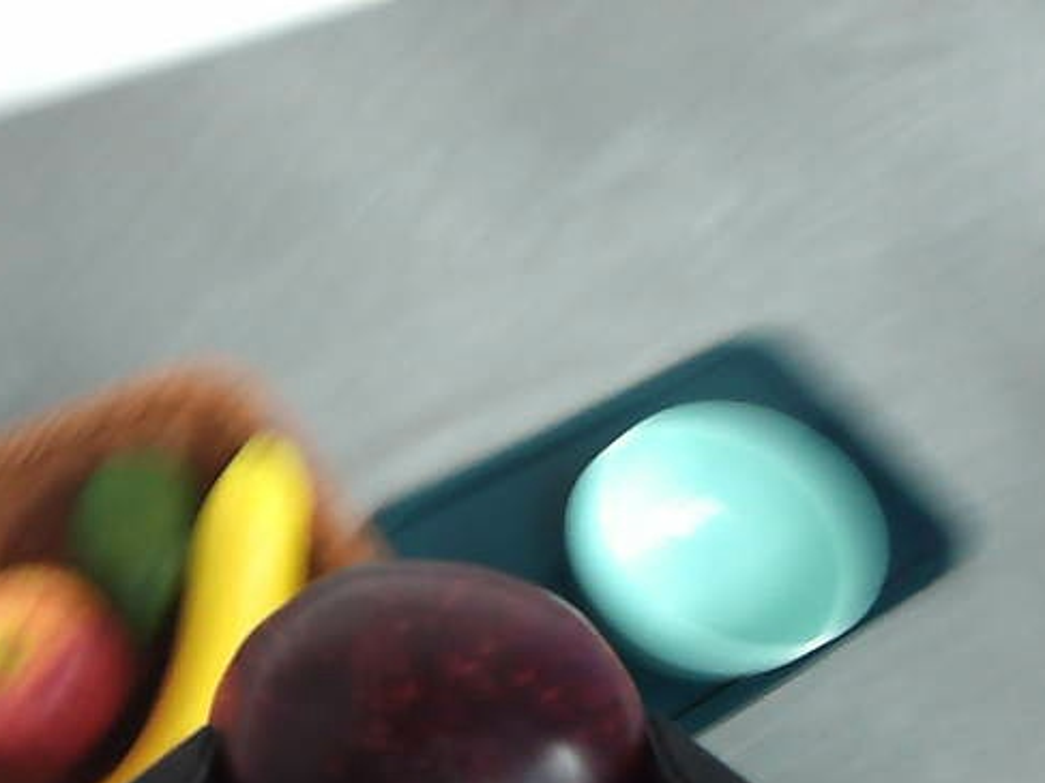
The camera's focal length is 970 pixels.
**A point one quarter of the way from the banana toward the dark maroon plum lies on which side of the banana, left or right?**
Right

**If the dark maroon plum is towed to the right on screen, is it being pulled toward the banana?**
No

**Moving the banana and the dark maroon plum only sideways so that one eclipses the other as seen from the camera, which gets eclipsed, the banana or the dark maroon plum?**
The banana

**Which side should I shove the teal bowl at (724, 530) from, right or left, so it slides out of the frame across the closer side edge?**
Left

**Placing a thin print of this photo face down on a lightbox and looking down through the paper, which side would the teal bowl at (724, 530) appear on: left or right?**
Left

**Cutting away the image from the top down, is the dark maroon plum gone before the banana?**
No

